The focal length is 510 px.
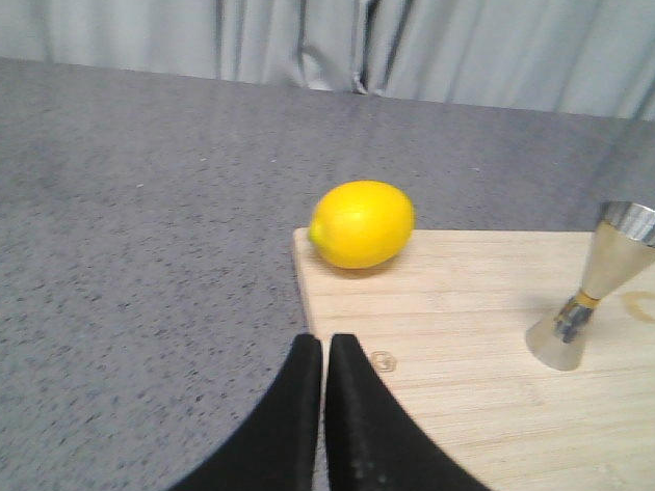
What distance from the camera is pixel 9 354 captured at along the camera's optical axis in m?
0.314

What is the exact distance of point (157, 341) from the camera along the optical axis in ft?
1.119

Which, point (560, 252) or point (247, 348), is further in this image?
point (560, 252)

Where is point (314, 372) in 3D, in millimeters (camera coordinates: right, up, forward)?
(-2, -23, 94)

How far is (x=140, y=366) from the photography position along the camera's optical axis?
324 mm

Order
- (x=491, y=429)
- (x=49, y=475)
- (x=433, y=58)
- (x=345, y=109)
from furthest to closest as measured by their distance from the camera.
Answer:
(x=433, y=58) → (x=345, y=109) → (x=491, y=429) → (x=49, y=475)

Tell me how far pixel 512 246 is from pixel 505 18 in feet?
1.369

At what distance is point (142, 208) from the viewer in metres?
0.442

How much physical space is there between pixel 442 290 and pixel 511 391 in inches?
3.64

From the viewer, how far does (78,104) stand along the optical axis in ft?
1.824

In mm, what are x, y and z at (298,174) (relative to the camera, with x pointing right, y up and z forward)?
(-30, 74, 530)

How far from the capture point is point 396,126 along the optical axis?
2.190ft

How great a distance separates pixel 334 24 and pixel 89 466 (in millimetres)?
560

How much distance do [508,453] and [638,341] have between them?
0.559 feet

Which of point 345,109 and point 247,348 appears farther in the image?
point 345,109

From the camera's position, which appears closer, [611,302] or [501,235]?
[611,302]

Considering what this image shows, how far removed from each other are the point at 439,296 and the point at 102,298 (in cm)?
24.7

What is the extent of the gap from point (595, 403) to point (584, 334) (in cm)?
4.5

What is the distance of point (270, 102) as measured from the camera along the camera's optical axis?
0.650m

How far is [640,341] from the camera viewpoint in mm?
404

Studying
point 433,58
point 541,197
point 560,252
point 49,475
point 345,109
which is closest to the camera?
point 49,475

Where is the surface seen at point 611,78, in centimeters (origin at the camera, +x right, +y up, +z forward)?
(44.6, 26.3, 80.3)

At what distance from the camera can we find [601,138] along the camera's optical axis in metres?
0.764
